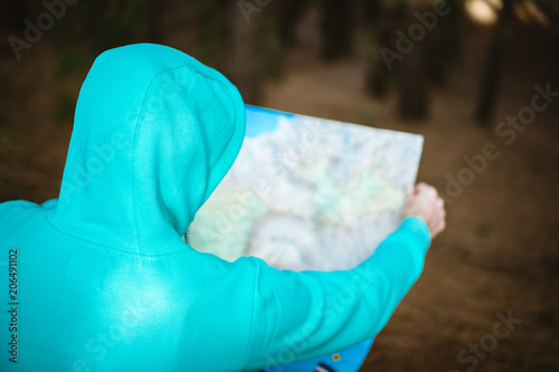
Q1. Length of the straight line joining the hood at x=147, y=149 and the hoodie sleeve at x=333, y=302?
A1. 17.4 in.

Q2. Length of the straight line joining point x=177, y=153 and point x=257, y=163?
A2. 20.0 in.

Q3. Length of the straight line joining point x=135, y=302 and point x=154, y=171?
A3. 8.7 in.

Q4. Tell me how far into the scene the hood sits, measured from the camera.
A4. 42.4 in.

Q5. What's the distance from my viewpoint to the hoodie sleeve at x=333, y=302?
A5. 47.3 in.

